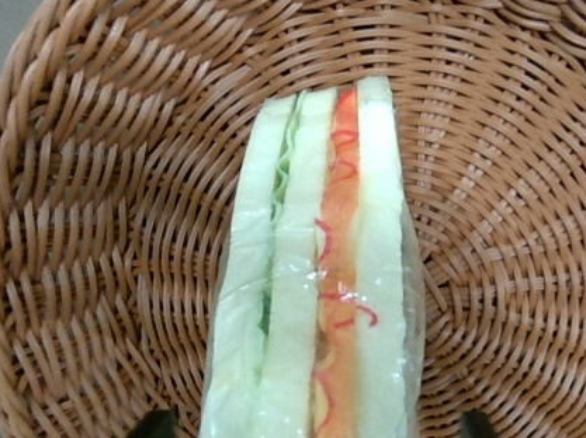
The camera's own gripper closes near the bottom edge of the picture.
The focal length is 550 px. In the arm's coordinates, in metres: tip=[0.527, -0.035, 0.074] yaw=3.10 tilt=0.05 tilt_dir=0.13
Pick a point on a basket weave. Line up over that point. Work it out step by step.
Basket weave: at (585, 229)
Spot straight below the gripper: (321, 425)
Offset right in the image ≈ 0.095 m
Offset up in the image ≈ 0.051 m
Image right, in the arm's axes = (cos(yaw), sin(yaw)) = (cos(3.10), sin(3.10)) = (-0.999, 0.042)
Image up, in the arm's axes = (-sin(yaw), cos(yaw)) = (-0.042, -0.999)
Move = offset right × image right + offset up × image up = 0.095 × (-0.999, 0.042) + 0.051 × (-0.042, -0.999) = (-0.097, -0.047) m
New position = tip + move = (0.527, -0.035) + (-0.097, -0.047) = (0.430, -0.082) m
Distance to move = √((-0.097)² + (-0.047)²) = 0.108 m
Lined up before the move (within 0.02 m)? 0.108 ≥ 0.02, so no
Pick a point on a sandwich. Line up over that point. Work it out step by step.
Sandwich: at (316, 372)
Spot straight below the gripper: (321, 425)
Offset right in the image ≈ 0.003 m
Offset up in the image ≈ 0.029 m
Image right, in the arm's axes = (cos(yaw), sin(yaw)) = (cos(3.10), sin(3.10)) = (-0.999, 0.042)
Image up, in the arm's axes = (-sin(yaw), cos(yaw)) = (-0.042, -0.999)
Move = offset right × image right + offset up × image up = 0.003 × (-0.999, 0.042) + 0.029 × (-0.042, -0.999) = (-0.004, -0.029) m
New position = tip + move = (0.527, -0.035) + (-0.004, -0.029) = (0.523, -0.064) m
Distance to move = √((-0.004)² + (-0.029)²) = 0.029 m
Lined up before the move (within 0.02 m)? 0.029 ≥ 0.02, so no
